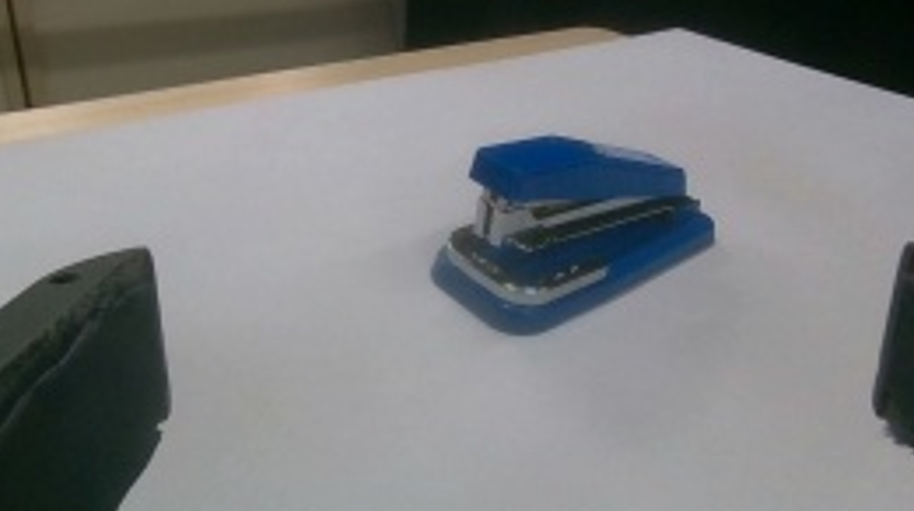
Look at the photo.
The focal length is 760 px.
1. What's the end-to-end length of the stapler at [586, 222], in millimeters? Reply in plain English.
My estimate is 111mm.
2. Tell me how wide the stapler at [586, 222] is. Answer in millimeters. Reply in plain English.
I'd put it at 71mm.
